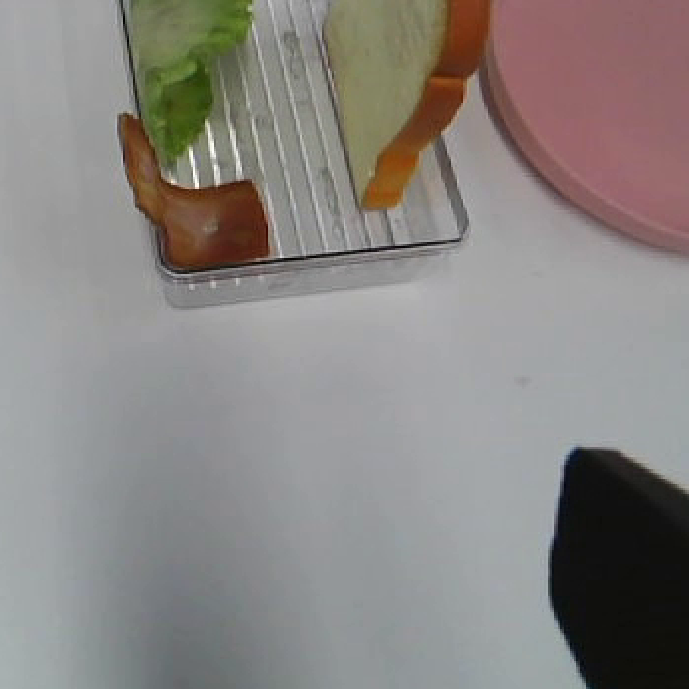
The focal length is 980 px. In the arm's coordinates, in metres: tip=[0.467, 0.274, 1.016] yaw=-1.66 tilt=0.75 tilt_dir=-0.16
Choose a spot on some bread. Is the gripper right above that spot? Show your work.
Bread: pixel (406, 26)
Where the gripper would land: (130, 621)
Offset right in the picture ≈ 0.101 m
Offset up in the picture ≈ 0.226 m
Picture right, in the arm's axes = (cos(yaw), sin(yaw)) = (cos(-1.66), sin(-1.66)) = (-0.089, -0.996)
Picture up, in the arm's axes = (-sin(yaw), cos(yaw)) = (0.996, -0.089)
Move = offset right × picture right + offset up × picture up = 0.101 × (-0.089, -0.996) + 0.226 × (0.996, -0.089) = (0.216, -0.121) m
Goal = tip + move = (0.467, 0.274) + (0.216, -0.121) = (0.683, 0.153) m
Distance to move = √(0.216² + (-0.121)²) = 0.248 m
Lined up (within 0.02 m)? 0.248 ≥ 0.02, so no
